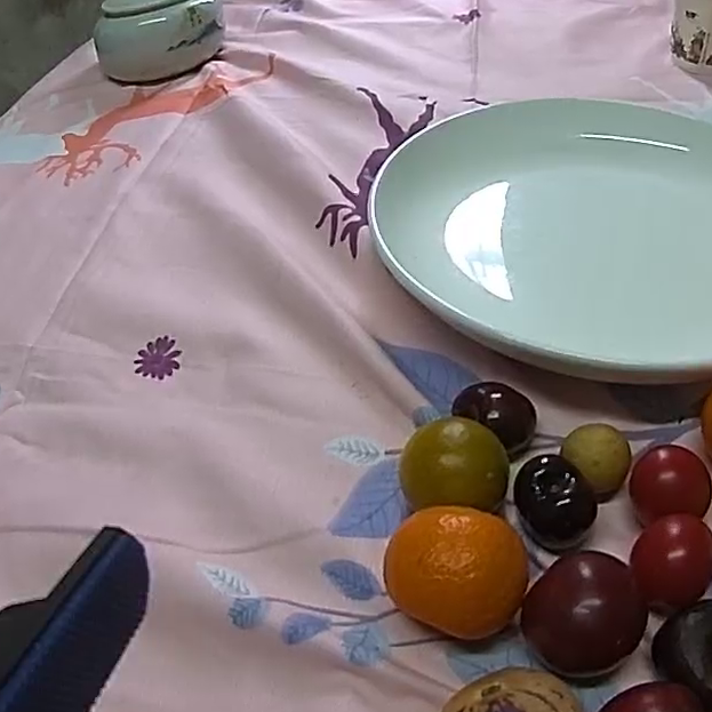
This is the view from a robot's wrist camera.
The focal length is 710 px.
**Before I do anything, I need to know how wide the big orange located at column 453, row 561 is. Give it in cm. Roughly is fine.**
Approximately 4 centimetres.

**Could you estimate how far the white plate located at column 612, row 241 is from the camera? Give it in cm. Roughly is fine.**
Approximately 38 centimetres.

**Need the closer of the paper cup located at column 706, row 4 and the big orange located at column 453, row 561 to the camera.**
The big orange.

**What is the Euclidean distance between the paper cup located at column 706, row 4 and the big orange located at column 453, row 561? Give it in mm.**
Approximately 529 millimetres.

